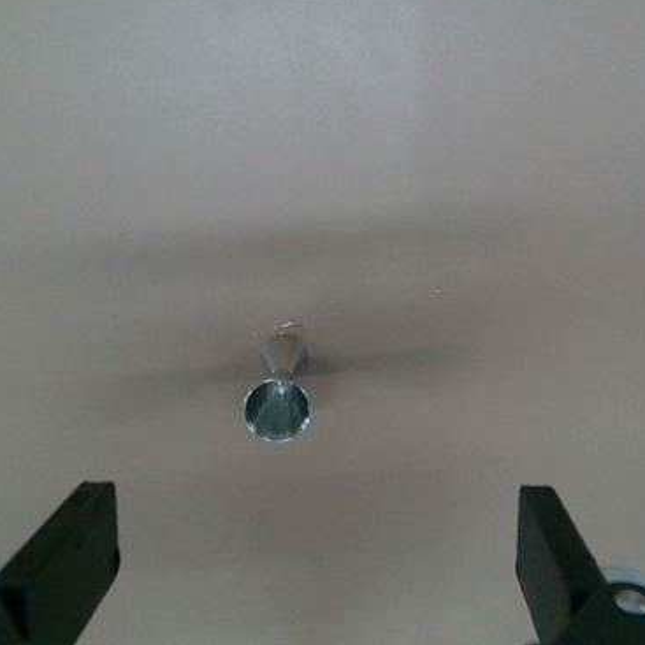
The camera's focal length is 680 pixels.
how much to nudge the hand left or right for the metal jigger @ <276, 398> Left 5.3 cm
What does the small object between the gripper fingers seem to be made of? Shiny metal
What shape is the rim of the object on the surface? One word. Round
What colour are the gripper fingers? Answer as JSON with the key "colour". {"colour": "black"}
